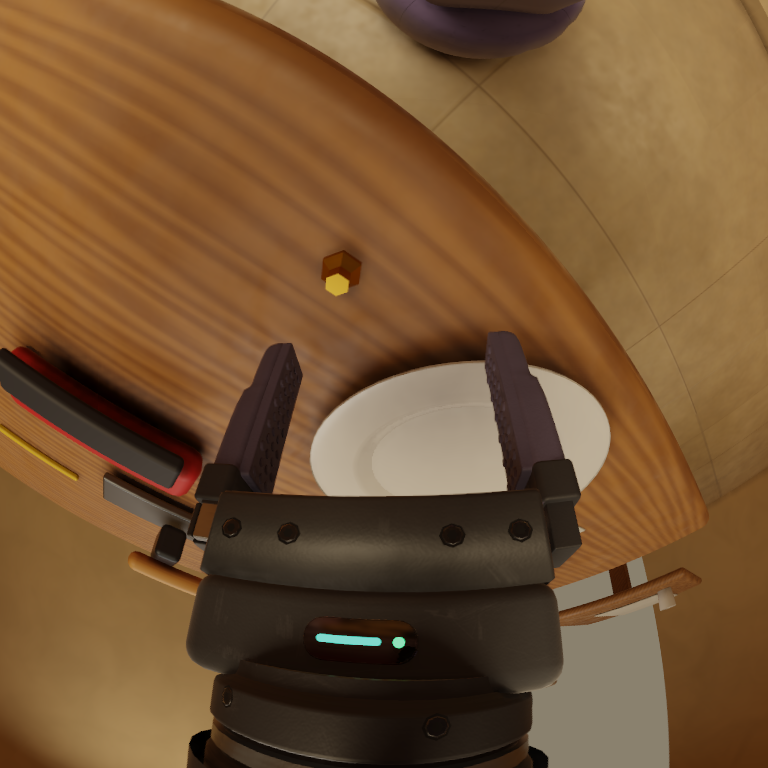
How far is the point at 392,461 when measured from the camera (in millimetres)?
282

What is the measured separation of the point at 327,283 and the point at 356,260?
19 mm

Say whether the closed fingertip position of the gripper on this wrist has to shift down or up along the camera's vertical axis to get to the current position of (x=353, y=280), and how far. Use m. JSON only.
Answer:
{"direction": "up", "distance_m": 0.040}

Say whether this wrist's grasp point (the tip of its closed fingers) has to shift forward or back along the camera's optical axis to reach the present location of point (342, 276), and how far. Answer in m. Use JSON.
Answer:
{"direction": "forward", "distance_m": 0.030}

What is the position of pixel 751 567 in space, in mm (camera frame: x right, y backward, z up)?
(2937, -1561, -1467)

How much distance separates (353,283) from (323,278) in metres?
0.015

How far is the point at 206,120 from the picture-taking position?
0.389ft

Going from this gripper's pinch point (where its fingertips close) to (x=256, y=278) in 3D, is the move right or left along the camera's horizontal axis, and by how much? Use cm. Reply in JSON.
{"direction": "left", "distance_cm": 6.9}

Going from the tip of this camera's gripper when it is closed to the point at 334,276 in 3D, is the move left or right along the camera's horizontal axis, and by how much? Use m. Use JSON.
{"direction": "left", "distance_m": 0.025}

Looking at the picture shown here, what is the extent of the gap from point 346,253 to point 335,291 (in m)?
0.020

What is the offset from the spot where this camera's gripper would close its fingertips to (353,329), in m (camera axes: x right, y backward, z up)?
(-0.019, -0.071, 0.019)

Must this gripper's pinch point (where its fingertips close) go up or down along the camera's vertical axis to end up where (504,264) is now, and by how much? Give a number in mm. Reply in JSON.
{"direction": "up", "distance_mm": 48}

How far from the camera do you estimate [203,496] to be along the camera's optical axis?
0.267 feet

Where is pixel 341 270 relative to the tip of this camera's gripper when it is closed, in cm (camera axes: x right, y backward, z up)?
(-2.2, -3.3, 4.2)

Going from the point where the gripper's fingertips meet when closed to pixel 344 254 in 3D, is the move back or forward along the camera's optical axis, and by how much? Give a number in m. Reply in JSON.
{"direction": "forward", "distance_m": 0.035}

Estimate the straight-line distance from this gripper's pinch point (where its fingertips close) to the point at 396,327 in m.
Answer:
0.072

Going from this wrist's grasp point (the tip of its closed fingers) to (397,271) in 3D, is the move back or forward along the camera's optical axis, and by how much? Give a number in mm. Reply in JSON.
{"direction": "forward", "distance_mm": 44}

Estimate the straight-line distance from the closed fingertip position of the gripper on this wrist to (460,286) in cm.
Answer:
7.2

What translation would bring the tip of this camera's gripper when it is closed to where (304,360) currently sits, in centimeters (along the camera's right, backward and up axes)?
(-5.1, -8.9, 0.4)

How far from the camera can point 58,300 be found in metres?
0.184
